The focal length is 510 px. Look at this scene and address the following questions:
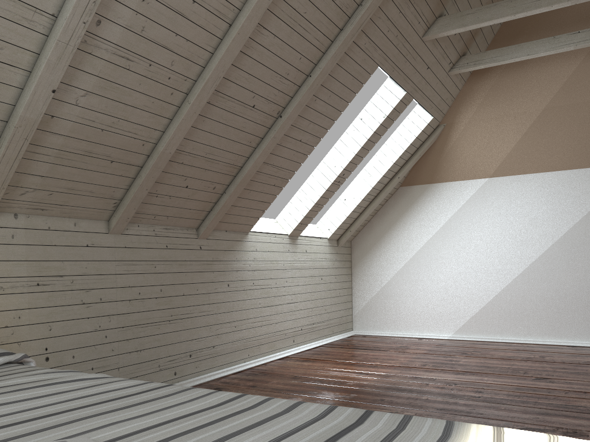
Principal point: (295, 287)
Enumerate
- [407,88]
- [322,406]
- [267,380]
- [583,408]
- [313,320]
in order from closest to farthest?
[322,406], [583,408], [267,380], [407,88], [313,320]

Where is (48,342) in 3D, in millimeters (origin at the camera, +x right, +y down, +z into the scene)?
(-982, 223, 2016)

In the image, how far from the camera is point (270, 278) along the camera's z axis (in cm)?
343

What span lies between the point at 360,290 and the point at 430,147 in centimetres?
136

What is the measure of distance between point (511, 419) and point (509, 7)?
204cm

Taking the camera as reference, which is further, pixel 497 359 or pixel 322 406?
pixel 497 359

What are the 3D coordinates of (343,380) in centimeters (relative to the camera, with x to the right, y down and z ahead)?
(26, 51, 277)

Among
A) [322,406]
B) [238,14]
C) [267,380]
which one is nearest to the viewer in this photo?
[322,406]

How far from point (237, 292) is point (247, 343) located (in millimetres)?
345

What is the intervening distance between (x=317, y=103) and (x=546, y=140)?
6.50 feet

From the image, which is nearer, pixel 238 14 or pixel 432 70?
pixel 238 14

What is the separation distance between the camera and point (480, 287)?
406cm

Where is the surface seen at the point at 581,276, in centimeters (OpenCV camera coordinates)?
(209, -8, 371)

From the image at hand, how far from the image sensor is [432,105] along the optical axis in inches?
139

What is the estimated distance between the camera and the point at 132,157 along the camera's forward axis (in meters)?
2.07

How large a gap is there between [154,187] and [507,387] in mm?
1963

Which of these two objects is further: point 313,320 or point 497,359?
point 313,320

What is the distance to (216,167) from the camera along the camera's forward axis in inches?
97.7

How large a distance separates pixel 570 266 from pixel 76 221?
3.36m

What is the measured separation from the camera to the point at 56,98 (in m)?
1.65

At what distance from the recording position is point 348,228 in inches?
169

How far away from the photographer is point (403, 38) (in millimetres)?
2687

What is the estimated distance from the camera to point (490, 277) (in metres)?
4.02
